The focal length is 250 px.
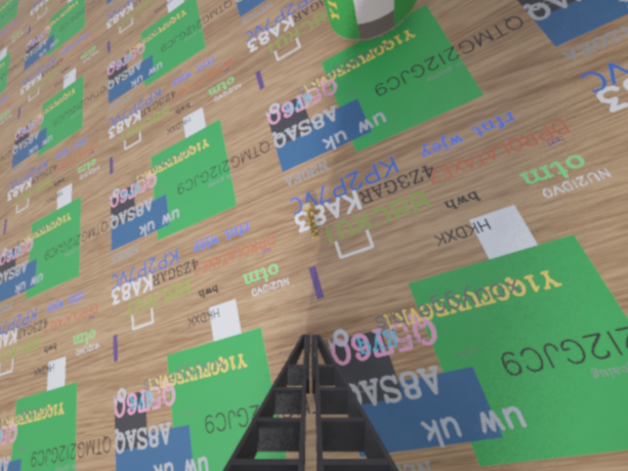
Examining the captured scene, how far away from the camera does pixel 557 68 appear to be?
0.470 ft

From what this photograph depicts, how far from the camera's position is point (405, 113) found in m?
0.167

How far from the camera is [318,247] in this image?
16.6cm

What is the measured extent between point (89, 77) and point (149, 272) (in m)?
0.286

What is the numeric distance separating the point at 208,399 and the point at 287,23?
30.2 cm

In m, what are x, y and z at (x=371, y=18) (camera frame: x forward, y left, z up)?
(0.169, -0.038, 0.145)

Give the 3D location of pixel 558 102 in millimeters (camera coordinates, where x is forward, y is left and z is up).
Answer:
(139, -133, 72)

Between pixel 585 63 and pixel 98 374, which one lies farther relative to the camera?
pixel 98 374

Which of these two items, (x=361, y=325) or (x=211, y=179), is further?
(x=211, y=179)

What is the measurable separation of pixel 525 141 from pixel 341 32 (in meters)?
0.145

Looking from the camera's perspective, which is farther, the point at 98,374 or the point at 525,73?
the point at 98,374

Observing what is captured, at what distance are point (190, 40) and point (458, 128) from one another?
277mm

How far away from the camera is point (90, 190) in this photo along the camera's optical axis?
0.849 ft

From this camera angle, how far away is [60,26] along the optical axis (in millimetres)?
369

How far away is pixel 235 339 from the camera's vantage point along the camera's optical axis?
0.171m

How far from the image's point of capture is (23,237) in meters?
0.281

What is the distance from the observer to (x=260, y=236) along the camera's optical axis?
0.597 feet

